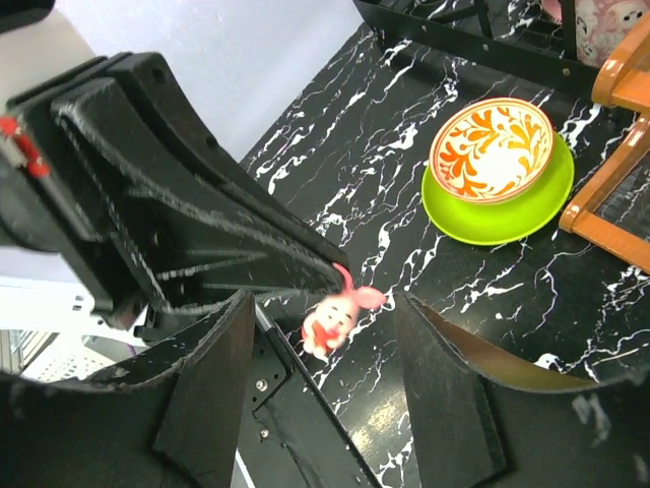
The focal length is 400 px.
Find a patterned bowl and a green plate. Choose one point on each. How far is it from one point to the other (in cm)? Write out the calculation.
Patterned bowl: at (493, 147), depth ≈ 42.5 cm
Green plate: at (504, 223), depth ≈ 40.6 cm
Offset across the image ≈ 8.2 cm
Depth offset = 42.5 − 40.6 = 1.9 cm
Total distance = √(offset across the image² + depth offset²) = √(8.2² + 1.9²) = 8.4 cm
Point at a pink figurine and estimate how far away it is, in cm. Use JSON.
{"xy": [328, 325], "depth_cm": 18.6}
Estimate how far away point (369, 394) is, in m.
0.420
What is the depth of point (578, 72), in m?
0.369
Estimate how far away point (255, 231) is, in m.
0.156
